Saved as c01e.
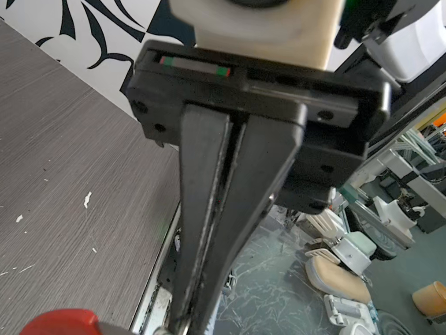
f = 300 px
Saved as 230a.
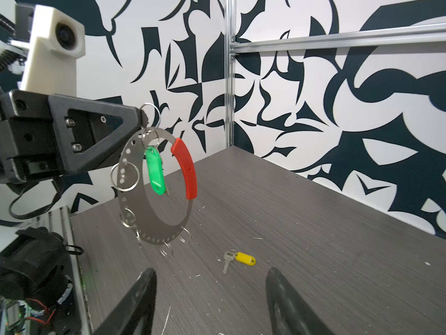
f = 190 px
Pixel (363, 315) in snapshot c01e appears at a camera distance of 70.0 centimetres.
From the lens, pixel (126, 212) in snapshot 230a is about 14.6 centimetres away.
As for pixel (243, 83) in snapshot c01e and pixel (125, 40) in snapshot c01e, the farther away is pixel (125, 40) in snapshot c01e.
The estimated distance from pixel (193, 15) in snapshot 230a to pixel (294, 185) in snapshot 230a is 67.1 centimetres.
